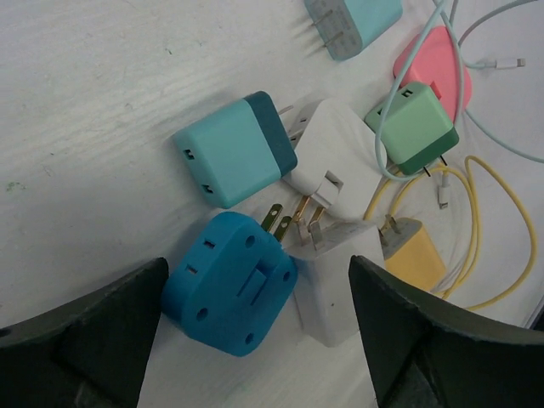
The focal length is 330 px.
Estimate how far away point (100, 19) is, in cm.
13.7
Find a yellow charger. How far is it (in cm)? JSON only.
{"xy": [410, 254], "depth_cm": 21.1}
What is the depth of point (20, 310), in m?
0.130
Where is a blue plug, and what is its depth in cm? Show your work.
Pixel: (225, 295)
Opposite edges: (194, 338), (269, 233)
Size in pixels = sqrt((269 - 194)**2 + (338 - 233)**2) = 129 px
True size ~ 5.6 cm
Distance from the camera = focal length * true size / size in pixels = 330 * 5.6 / 129 = 14.3 cm
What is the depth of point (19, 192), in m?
0.127
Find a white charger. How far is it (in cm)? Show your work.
Pixel: (337, 172)
Opposite edges: (312, 198), (356, 116)
Size in pixels = sqrt((356 - 312)**2 + (198 - 116)**2) = 93 px
True size ~ 5.6 cm
Distance from the camera = focal length * true size / size in pixels = 330 * 5.6 / 93 = 19.9 cm
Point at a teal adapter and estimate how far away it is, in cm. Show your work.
Pixel: (236, 150)
Opposite edges: (192, 175), (283, 128)
Size in pixels = sqrt((283 - 192)**2 + (175 - 128)**2) = 102 px
True size ~ 4.9 cm
Distance from the camera = focal length * true size / size in pixels = 330 * 4.9 / 102 = 15.9 cm
